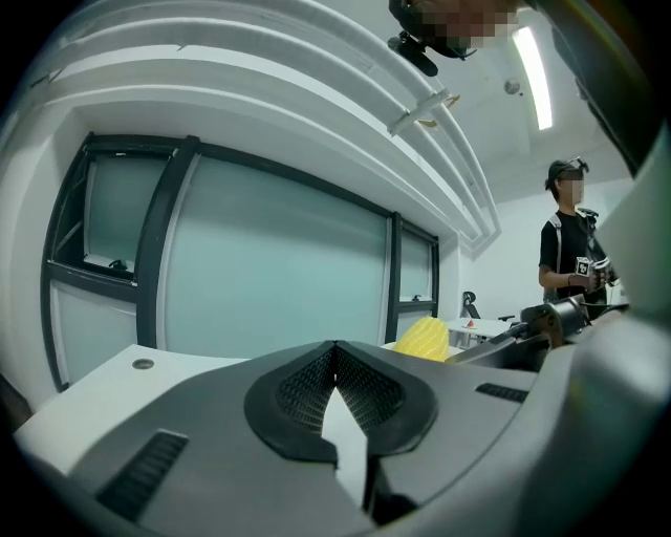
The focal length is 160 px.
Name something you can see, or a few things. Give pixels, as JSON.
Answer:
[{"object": "corn", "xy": [424, 339]}]

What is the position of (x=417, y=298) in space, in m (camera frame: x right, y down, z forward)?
(0.868, 0.336, 1.531)

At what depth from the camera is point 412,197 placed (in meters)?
1.078

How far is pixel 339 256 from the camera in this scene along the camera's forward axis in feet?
3.513

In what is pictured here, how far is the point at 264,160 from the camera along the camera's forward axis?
776 mm

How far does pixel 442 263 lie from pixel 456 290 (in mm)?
353

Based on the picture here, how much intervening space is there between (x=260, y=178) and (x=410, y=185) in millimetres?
1144

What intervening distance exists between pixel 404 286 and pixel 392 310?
336mm

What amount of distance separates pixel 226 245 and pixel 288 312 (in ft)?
1.600

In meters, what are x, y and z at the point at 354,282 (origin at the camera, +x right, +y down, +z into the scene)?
(0.145, 0.118, 1.129)

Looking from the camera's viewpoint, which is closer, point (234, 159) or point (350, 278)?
point (234, 159)

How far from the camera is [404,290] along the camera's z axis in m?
1.430

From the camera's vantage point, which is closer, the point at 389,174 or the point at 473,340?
the point at 389,174

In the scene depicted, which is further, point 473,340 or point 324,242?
point 473,340

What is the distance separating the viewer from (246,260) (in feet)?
2.510

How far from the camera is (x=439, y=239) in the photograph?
176.6 cm

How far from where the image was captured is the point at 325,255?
3.335ft

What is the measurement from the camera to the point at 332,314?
3.332 feet
